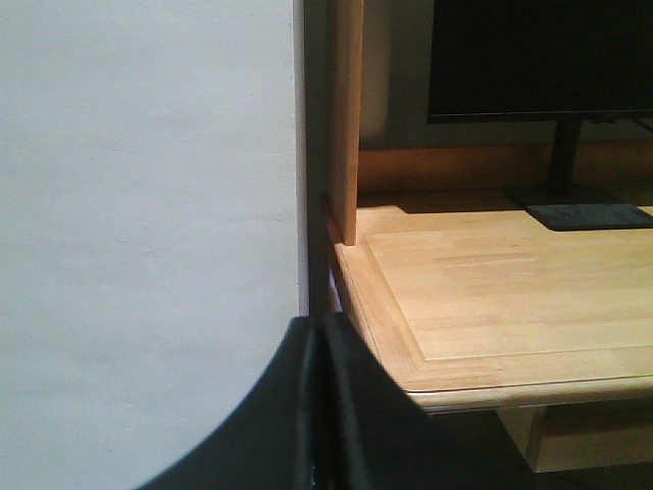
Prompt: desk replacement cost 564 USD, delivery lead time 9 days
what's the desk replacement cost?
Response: The desk replacement cost is 564 USD.

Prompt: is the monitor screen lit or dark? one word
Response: Dark

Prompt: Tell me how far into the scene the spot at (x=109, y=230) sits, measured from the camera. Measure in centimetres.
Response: approximately 68.4 cm

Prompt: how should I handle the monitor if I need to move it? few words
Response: By the stand, avoid pressing the screen

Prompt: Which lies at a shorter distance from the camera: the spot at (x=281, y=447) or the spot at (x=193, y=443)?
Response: the spot at (x=281, y=447)

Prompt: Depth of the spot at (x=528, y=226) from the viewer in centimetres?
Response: approximately 77.3 cm

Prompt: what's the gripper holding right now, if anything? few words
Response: Nothing visible

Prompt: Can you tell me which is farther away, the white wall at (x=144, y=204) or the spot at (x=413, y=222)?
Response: the spot at (x=413, y=222)

